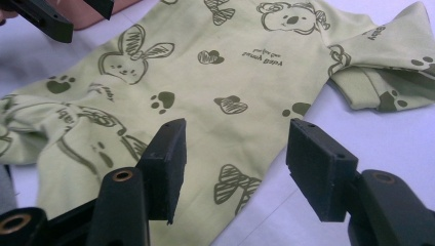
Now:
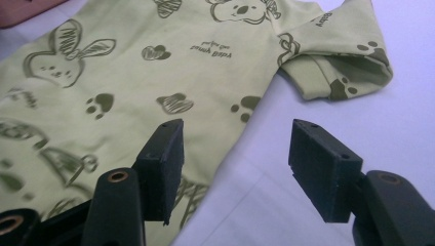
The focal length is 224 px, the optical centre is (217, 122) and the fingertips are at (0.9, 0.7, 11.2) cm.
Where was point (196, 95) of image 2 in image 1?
[249, 99]
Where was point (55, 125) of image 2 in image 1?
[128, 117]
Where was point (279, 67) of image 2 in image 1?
[329, 77]
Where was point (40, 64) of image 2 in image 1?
[110, 62]
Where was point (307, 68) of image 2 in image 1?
[356, 79]
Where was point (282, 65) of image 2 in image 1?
[332, 75]
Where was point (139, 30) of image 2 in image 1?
[195, 35]
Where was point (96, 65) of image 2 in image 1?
[158, 65]
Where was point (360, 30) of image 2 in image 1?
[415, 45]
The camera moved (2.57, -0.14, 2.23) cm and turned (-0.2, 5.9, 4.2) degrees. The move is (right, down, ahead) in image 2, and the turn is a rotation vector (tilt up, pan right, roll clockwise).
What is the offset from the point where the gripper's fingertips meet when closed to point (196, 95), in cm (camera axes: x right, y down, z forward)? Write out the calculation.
Match in image 1: (249, 99)
Lens distortion: small
With the camera's turn undone = (249, 99) rotated by (0.2, -5.9, -4.2) degrees = (224, 97)
Parallax in x = 224 − 196 = 28 px
Pixels from centre = 224 − 217 = 7 px
Depth = (focal length × move right − pixels from centre × move ahead) / parallax = (224 × 2.57 − 7 × 2.23) / 28 = (575.68 − 15.61) / 28 = 560.07 / 28 = 20.0 cm
Right of the camera = (x − centre x) × depth / focal length = (196 − 217) × 20.0 / 224 = -1.9 cm
Down from the camera = (y − centre y) × depth / focal length = (95 − 122) × 20.0 / 224 = -2.4 cm
Offset = (right, down, depth) − fingertips = (-1.9, -2.4, 20.0) − (0.9, 0.7, 11.2) = (-2.8, -3.1, 8.8) cm
Would closing now pinch that exact spot? no
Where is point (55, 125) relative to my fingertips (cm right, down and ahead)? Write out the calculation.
Match in image 1: (128, 117)
Lens distortion: small
With the camera's turn undone = (128, 117) rotated by (0.2, -5.9, -4.2) degrees = (100, 124)
Parallax in x = 100 − 55 = 45 px
Pixels from centre = 100 − 217 = -117 px
Depth = (focal length × move right − pixels from centre × move ahead) / parallax = (224 × 2.57 − (-117) × 2.23) / 45 = (575.68 − (-260.91)) / 45 = 836.59 / 45 = 18.6 cm
Right of the camera = (x − centre x) × depth / focal length = (55 − 217) × 18.6 / 224 = -13.5 cm
Down from the camera = (y − centre y) × depth / focal length = (125 − 122) × 18.6 / 224 = 0.2 cm
Offset = (right, down, depth) − fingertips = (-13.5, 0.2, 18.6) − (0.9, 0.7, 11.2) = (-14.4, -0.5, 7.4) cm
Would closing now pinch that exact spot? no
